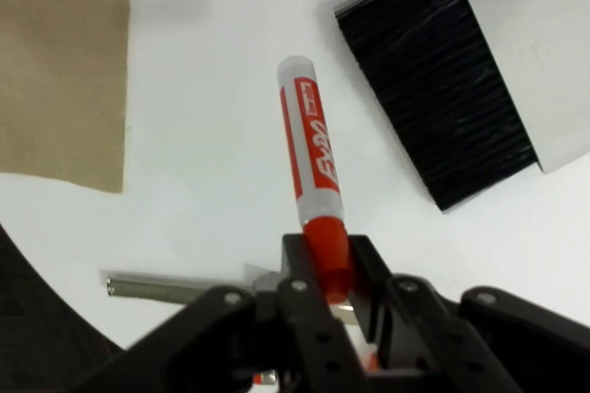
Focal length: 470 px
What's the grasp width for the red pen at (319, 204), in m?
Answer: 0.017 m
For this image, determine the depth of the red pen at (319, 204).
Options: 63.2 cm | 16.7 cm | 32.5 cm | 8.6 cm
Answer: 16.7 cm
